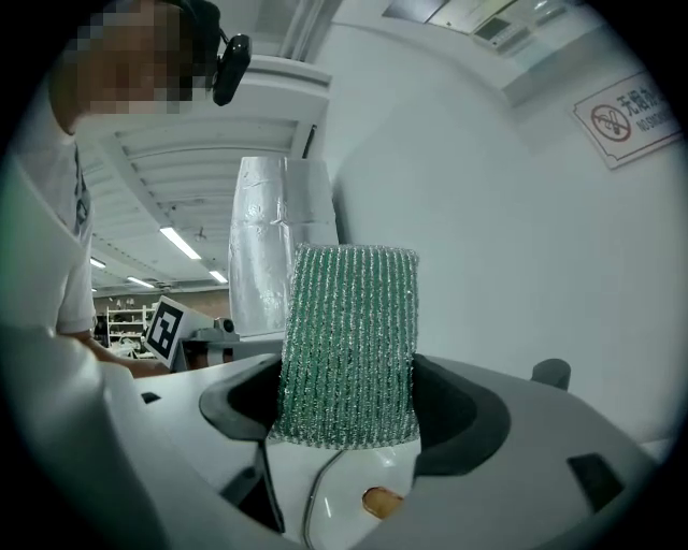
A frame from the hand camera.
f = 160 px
| point 262,362 depth (from camera) | 3 inches |
| measured distance point 457,194 to point 456,376 | 13 inches |
| nearer of point 435,174 and point 456,376 | point 456,376 |
